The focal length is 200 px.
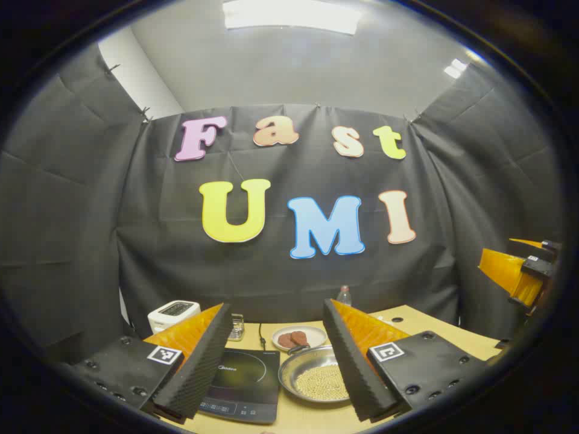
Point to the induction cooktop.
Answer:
[245, 386]

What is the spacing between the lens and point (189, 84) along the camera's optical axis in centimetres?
174.4

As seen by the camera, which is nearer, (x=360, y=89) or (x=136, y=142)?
(x=136, y=142)

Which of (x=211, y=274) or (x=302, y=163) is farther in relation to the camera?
(x=302, y=163)

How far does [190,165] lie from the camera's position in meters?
0.936

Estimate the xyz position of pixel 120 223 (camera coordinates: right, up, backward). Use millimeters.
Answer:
(-919, -39, -755)

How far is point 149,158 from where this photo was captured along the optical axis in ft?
2.976

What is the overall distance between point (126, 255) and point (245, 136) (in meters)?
1.019

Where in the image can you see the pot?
(316, 378)

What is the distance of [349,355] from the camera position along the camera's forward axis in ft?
0.228

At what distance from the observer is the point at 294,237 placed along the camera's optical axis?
35.94 inches

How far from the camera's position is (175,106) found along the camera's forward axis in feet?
6.489

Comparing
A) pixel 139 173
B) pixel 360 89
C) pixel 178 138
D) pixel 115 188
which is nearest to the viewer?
pixel 115 188

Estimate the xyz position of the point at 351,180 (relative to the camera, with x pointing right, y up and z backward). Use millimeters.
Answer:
(350, 230, -1020)

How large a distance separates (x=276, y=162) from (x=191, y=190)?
0.483 meters

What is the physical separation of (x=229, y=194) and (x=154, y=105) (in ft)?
6.345

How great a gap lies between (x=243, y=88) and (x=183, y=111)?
1.050 metres

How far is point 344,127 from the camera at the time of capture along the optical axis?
1.099 metres

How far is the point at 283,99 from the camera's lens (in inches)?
89.08
